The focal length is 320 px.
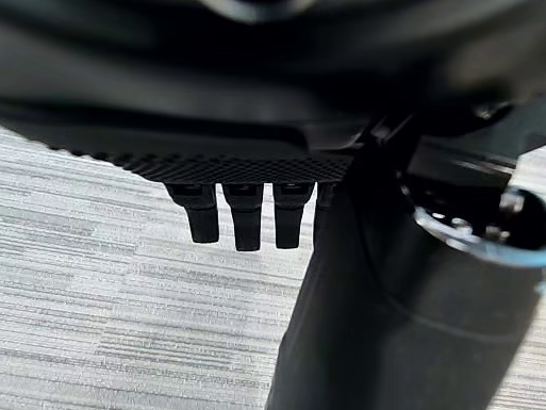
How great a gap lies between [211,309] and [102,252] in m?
0.255

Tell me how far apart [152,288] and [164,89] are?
0.644 meters

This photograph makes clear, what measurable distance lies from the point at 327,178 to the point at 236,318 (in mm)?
572

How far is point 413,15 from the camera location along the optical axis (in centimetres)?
4.7

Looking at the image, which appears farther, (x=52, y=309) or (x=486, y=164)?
(x=52, y=309)

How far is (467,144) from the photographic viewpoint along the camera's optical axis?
59 mm

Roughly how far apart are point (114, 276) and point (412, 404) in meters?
0.680

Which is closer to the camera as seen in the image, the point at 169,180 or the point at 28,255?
the point at 169,180

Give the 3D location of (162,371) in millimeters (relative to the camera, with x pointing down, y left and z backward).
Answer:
(292, 194, -567)

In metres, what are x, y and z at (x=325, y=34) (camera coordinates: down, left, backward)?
(-0.024, -0.008, -0.047)

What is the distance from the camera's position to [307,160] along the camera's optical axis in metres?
0.075

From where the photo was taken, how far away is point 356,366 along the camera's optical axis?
0.228 feet

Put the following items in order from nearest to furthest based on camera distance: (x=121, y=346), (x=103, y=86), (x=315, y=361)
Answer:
1. (x=103, y=86)
2. (x=315, y=361)
3. (x=121, y=346)

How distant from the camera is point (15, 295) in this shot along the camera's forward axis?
2.018 ft

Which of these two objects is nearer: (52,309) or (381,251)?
(381,251)

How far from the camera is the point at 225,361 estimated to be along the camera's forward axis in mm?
575

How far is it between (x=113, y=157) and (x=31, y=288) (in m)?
0.719

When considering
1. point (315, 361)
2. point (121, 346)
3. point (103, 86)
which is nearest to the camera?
point (103, 86)

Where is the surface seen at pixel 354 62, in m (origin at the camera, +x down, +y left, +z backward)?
(-0.022, -0.012, -0.049)

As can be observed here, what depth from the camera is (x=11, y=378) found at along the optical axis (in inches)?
21.59

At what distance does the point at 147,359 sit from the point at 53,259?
0.281m

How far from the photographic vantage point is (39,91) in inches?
2.08

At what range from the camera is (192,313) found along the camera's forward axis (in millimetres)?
612
